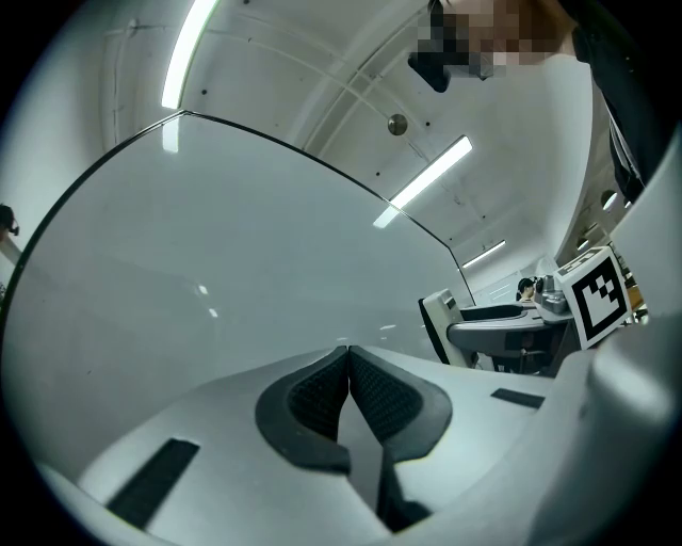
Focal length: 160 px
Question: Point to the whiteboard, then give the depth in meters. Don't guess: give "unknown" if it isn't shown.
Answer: x=192, y=256, 0.130 metres

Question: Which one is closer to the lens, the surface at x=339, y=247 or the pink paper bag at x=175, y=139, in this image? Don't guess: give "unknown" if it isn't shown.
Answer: unknown

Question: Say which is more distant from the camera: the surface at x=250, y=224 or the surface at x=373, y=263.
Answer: The surface at x=373, y=263, it's more distant.

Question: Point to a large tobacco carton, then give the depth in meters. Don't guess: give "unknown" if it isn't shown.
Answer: unknown

